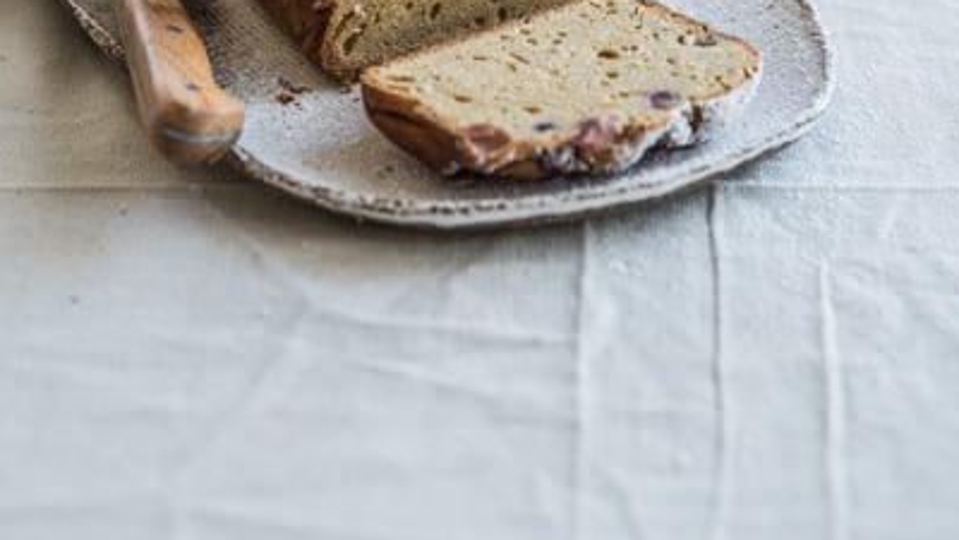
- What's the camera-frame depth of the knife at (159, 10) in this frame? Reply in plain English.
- Somewhere near 86.8 cm.
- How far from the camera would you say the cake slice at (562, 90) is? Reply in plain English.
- Estimated at 83.4 cm.
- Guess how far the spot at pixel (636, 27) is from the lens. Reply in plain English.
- Depth: 86.9 cm.
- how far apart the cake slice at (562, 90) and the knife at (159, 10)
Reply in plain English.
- Close to 12.9 cm.
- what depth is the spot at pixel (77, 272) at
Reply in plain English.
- The depth is 79.5 cm.
